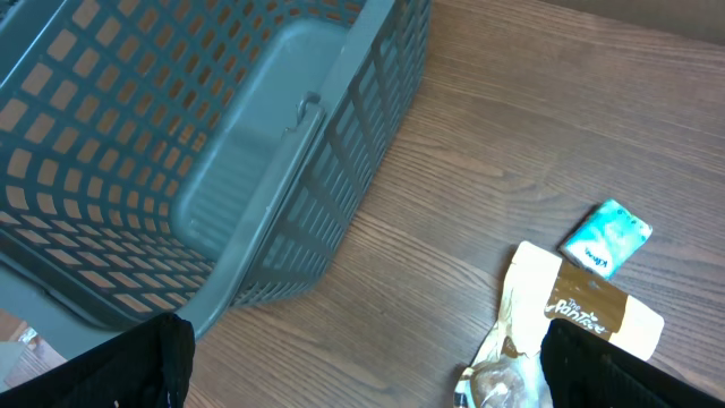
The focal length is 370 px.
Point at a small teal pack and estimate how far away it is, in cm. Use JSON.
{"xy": [613, 232], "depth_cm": 37.7}
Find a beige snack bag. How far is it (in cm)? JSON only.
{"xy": [552, 290], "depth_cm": 35.9}
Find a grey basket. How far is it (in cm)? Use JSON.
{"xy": [202, 113], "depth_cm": 47.2}
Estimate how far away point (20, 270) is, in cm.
21.3
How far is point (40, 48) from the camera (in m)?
0.307
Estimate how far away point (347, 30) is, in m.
0.511
